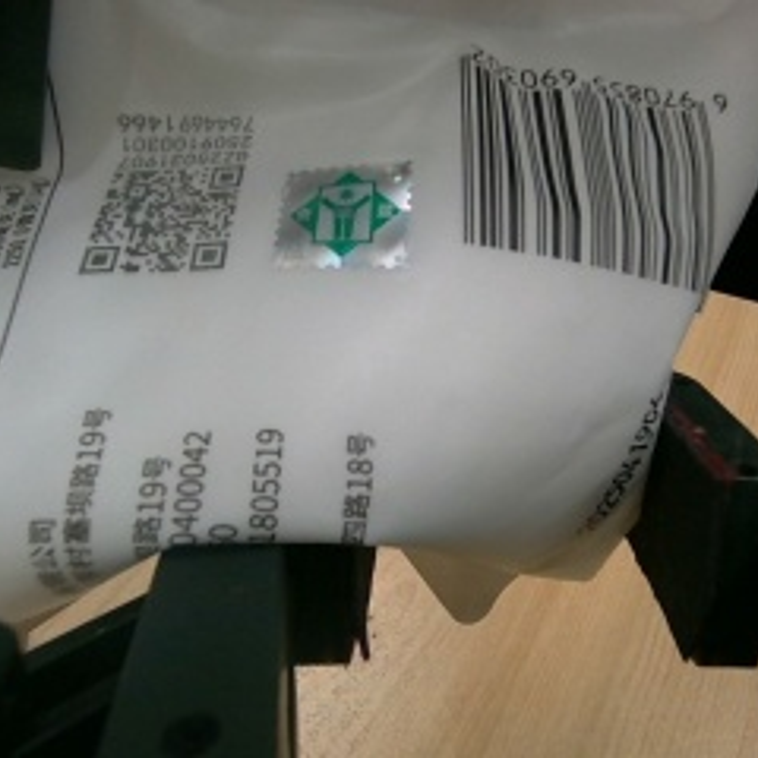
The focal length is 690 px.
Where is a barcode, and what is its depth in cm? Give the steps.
Location: (589, 159)
Edges: (461, 149), (712, 199)
Span in pixels = √((712 - 461)² + (199 - 149)²) = 256 px
Physical span ≈ 2.9 cm
Distance from the camera = focal length · physical span / span in pixels = 690 · 2.9 / 256 = 7.8 cm
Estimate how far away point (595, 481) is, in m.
0.08
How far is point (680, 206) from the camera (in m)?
0.08
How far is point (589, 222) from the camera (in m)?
0.07
